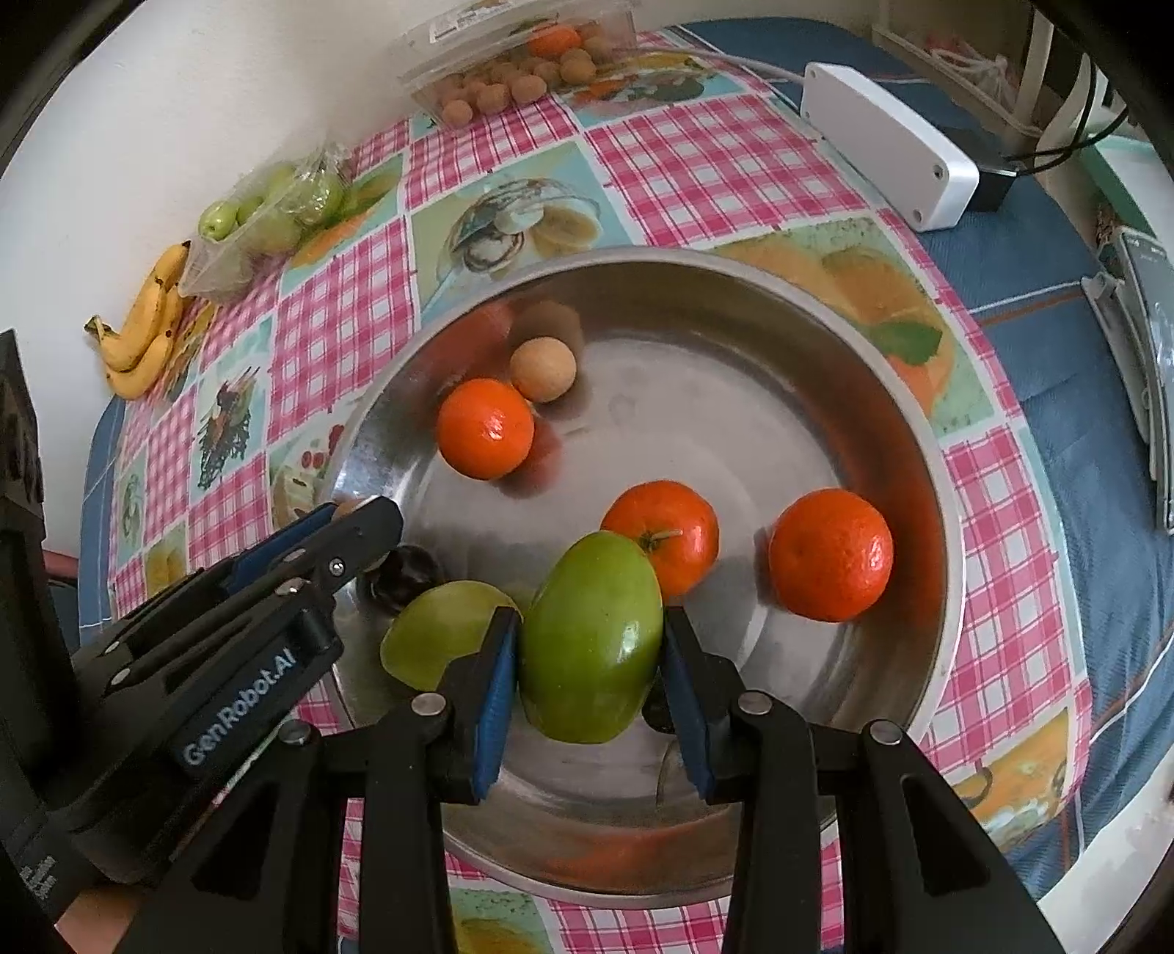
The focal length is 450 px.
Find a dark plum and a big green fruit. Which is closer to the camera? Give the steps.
Dark plum: pixel (400, 577), depth ≈ 16.0 cm
Big green fruit: pixel (591, 635), depth ≈ 10.2 cm
Comparison: 10.2 < 16.0
Answer: big green fruit
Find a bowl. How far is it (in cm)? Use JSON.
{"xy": [486, 428], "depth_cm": 15.0}
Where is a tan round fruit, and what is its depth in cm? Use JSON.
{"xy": [544, 369], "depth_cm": 16.0}
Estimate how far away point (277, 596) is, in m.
0.079
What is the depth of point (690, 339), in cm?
16.0
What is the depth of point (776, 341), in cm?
14.0
